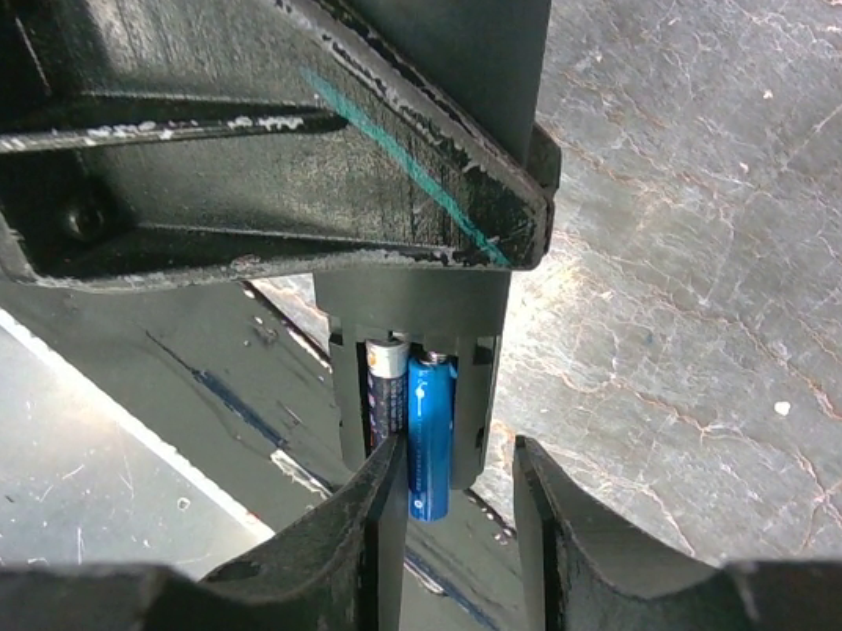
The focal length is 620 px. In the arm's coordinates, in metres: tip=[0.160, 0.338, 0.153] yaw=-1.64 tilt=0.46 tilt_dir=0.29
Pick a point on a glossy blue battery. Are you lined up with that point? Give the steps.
Glossy blue battery: pixel (431, 374)
Going straight down, the gripper lands at: (459, 446)
Offset right in the image ≈ -0.005 m
Offset up in the image ≈ 0.024 m
Image right, in the arm's axes = (cos(yaw), sin(yaw)) = (cos(-1.64), sin(-1.64)) = (-0.069, -0.998)
Image up, in the arm's axes = (-sin(yaw), cos(yaw)) = (0.998, -0.069)
Move = offset right × image right + offset up × image up = -0.005 × (-0.069, -0.998) + 0.024 × (0.998, -0.069) = (0.024, 0.003) m
Target = tip + move = (0.160, 0.338) + (0.024, 0.003) = (0.184, 0.341) m
Length of the move = √(0.024² + 0.003²) = 0.024 m
Lined up (within 0.02 m)? 0.024 ≥ 0.02, so no
